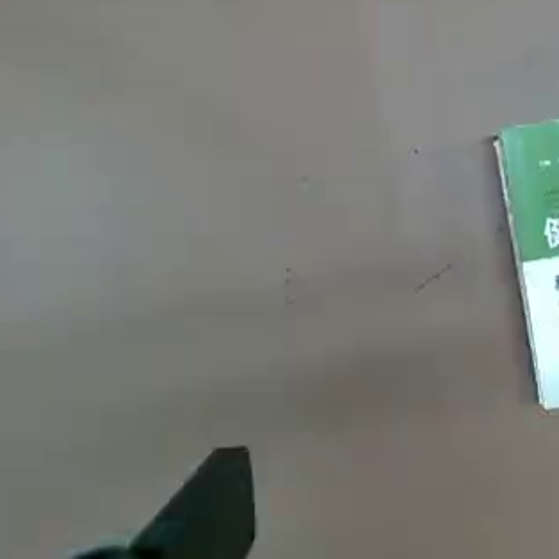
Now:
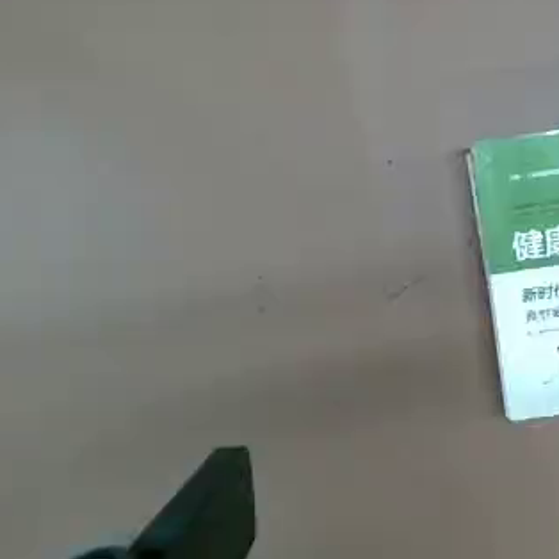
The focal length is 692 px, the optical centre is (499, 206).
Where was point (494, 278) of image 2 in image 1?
[525, 266]
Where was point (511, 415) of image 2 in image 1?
[545, 404]
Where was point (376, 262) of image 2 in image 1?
[404, 253]
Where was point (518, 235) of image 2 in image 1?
[550, 222]
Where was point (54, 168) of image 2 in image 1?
[77, 164]
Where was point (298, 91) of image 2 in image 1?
[321, 81]
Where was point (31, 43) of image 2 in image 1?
[51, 38]
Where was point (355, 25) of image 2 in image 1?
[378, 13]
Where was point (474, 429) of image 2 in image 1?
[507, 420]
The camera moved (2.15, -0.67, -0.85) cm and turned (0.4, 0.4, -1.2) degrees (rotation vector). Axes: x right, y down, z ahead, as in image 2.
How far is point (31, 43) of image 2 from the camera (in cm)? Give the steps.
In image 1: (51, 38)
Lens distortion: too large to triangulate
Depth by eye ≈ 60.8 cm
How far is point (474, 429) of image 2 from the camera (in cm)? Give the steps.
In image 1: (507, 420)
Lens distortion: small
Without the rotation = (507, 420) rotated by (-0.4, -0.4, 1.2) degrees = (498, 425)
Parallax in x = 498 − 474 = 24 px
Pixels from centre = 498 − 499 = -1 px
Depth = (focal length × move right − pixels from centre × move ahead) ÷ parallax = (692 × 2.15 − (-1) × (-0.85)) ÷ 24 = (1487.8 − 0.85) ÷ 24 = 1486.95 ÷ 24 = 62.0 cm
